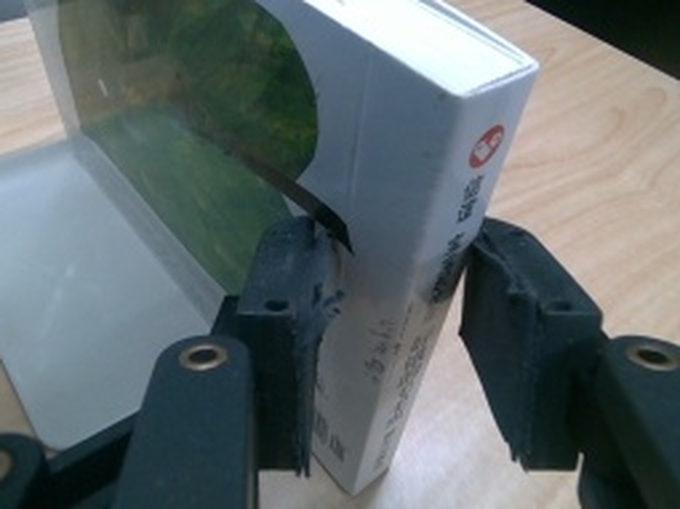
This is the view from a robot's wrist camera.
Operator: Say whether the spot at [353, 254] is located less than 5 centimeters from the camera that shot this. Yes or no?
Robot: No
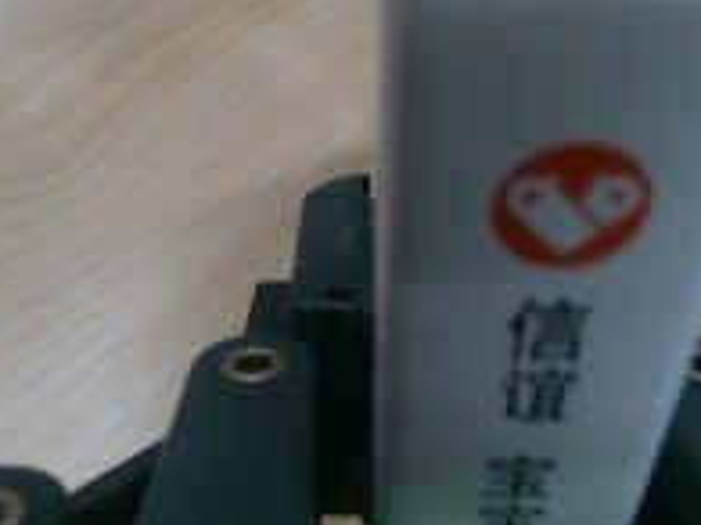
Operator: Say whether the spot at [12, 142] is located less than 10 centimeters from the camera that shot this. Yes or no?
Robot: No
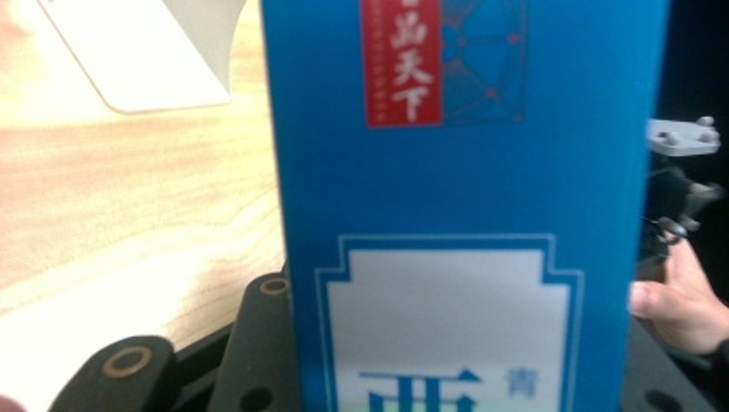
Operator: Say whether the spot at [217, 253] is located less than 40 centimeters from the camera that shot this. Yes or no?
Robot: Yes
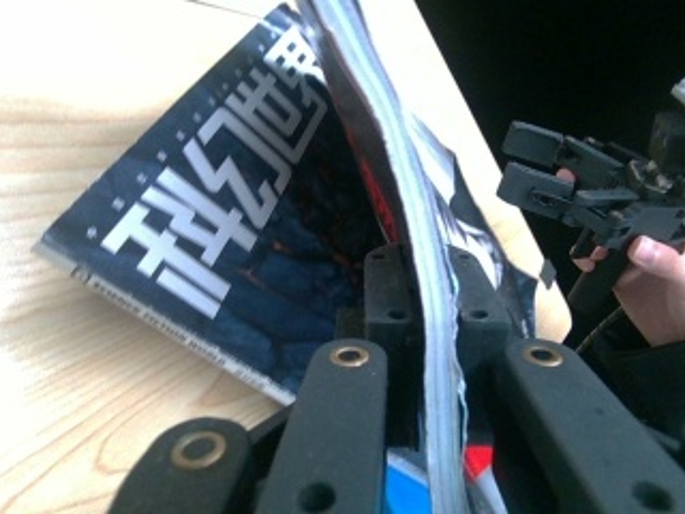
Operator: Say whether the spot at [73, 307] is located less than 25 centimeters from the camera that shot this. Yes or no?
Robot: Yes
